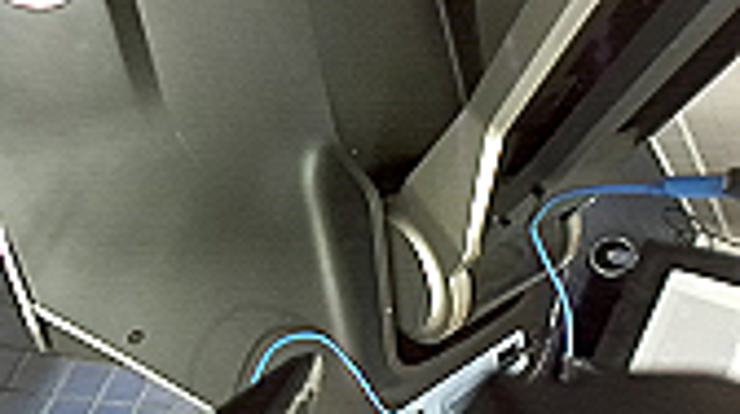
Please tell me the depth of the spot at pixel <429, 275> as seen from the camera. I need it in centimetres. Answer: 28.3 centimetres.
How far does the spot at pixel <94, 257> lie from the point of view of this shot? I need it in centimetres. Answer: 23.8 centimetres.
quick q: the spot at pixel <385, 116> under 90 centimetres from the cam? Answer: Yes.
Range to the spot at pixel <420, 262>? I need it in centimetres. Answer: 28.6 centimetres.
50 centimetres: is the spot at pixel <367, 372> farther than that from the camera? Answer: No.
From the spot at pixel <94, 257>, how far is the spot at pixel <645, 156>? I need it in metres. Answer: 1.575 metres.
